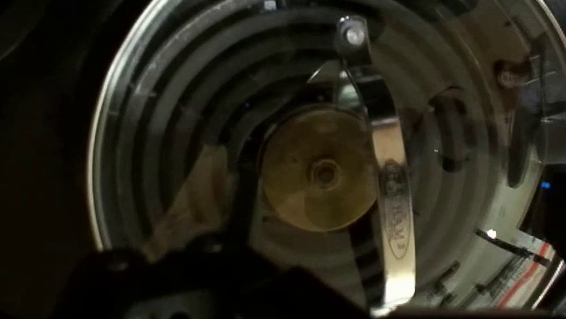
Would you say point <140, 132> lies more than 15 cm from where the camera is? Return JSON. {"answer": true}
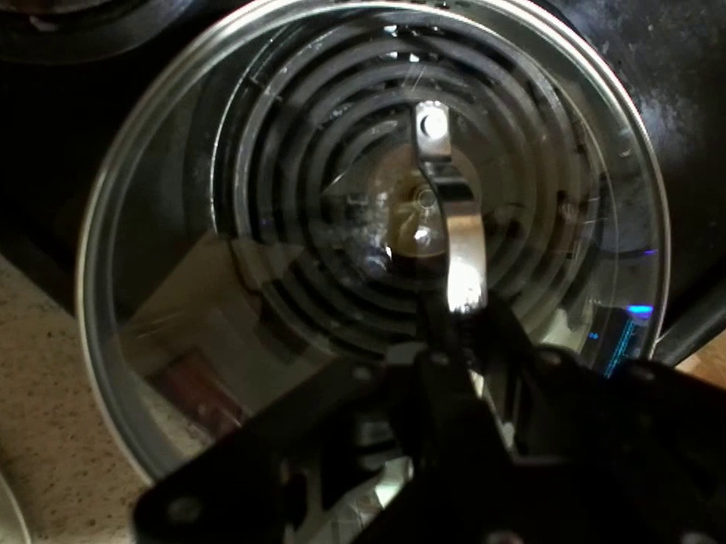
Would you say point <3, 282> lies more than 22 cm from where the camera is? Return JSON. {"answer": true}
